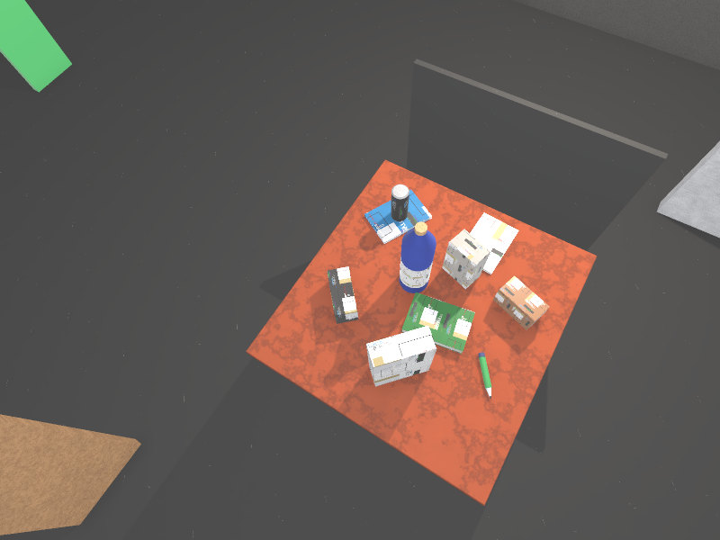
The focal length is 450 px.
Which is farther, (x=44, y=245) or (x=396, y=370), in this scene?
(x=44, y=245)

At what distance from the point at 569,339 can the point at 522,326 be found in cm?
83.5

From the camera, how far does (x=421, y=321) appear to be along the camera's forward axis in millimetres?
1286

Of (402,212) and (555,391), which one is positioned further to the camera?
(555,391)

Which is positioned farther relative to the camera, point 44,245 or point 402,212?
point 44,245

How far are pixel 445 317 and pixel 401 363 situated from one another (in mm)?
270

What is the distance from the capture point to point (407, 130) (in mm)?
2524

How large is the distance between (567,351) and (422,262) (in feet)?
3.74

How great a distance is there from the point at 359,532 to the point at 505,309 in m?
1.05

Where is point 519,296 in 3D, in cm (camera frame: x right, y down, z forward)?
(44.0, 7.3, 124.7)

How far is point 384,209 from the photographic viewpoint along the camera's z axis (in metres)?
1.47

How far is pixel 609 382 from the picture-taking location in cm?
189.1

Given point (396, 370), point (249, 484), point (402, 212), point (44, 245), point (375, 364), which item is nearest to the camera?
point (375, 364)

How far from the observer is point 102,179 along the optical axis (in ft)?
8.15

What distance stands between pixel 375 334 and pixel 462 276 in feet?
0.98

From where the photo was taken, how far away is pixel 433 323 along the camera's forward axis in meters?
1.28

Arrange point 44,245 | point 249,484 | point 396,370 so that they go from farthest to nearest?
1. point 44,245
2. point 249,484
3. point 396,370

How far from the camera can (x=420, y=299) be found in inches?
51.78

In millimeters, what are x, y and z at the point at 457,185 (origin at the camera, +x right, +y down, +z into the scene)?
(386, -333, 1790)

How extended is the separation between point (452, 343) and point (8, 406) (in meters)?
1.97

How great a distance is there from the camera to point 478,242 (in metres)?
1.23

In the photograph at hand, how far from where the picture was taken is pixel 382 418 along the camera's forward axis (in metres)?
1.20

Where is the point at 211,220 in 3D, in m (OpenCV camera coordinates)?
(-0.764, -0.258, 2.335)
